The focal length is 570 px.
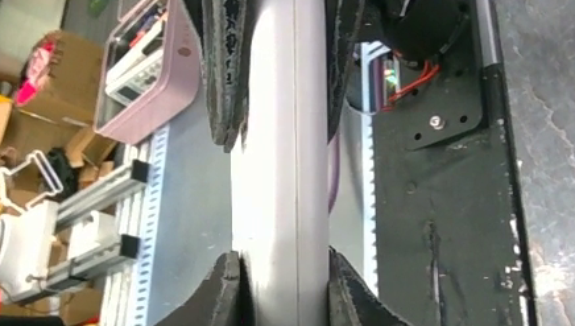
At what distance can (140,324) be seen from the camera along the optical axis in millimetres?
684

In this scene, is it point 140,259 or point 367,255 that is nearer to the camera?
point 367,255

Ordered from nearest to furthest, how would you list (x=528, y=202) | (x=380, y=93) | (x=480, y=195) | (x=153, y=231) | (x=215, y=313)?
(x=215, y=313) < (x=528, y=202) < (x=480, y=195) < (x=380, y=93) < (x=153, y=231)

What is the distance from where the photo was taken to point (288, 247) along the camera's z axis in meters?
0.12

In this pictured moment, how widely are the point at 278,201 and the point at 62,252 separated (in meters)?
0.91

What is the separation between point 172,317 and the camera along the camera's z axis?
0.318 feet

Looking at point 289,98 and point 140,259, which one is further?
point 140,259

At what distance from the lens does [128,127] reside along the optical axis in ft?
2.65

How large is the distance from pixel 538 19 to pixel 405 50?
0.313 feet

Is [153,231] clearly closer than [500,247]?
No

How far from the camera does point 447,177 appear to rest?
1.380ft

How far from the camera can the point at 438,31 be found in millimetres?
433

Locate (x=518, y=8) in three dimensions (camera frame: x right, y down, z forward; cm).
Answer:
(17.1, -11.4, 42.6)

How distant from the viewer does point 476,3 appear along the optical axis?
456 mm

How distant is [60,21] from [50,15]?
0.280 ft

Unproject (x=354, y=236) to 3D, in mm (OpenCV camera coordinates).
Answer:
(55, 62, 471)

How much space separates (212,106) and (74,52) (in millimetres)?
2967

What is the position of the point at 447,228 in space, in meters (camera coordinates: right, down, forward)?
(0.115, 0.048, 0.406)

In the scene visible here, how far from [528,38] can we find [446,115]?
0.08 m

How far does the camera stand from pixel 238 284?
116 mm

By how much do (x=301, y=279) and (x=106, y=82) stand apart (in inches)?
31.73

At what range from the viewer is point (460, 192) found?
0.41m

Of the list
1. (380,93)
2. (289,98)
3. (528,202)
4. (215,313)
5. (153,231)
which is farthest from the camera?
(153,231)
